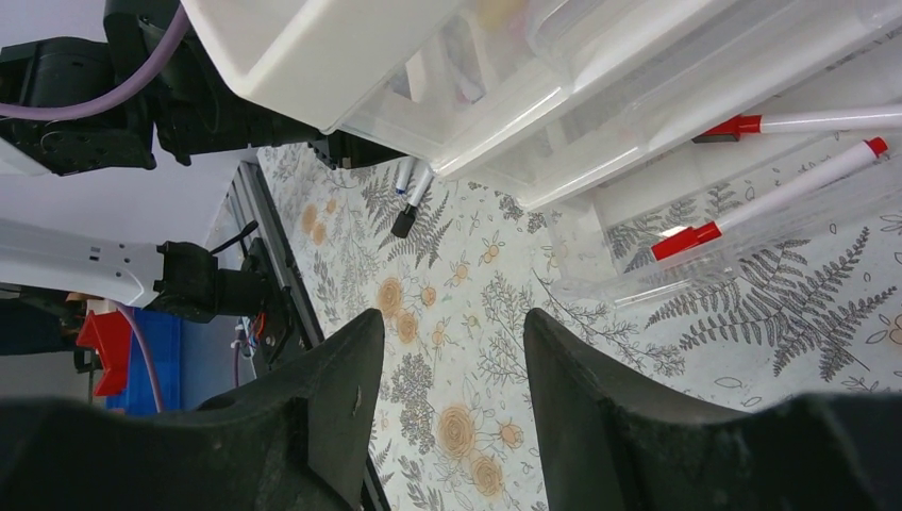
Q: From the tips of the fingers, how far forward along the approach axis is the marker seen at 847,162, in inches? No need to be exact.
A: 3
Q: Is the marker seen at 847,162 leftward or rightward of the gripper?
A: right
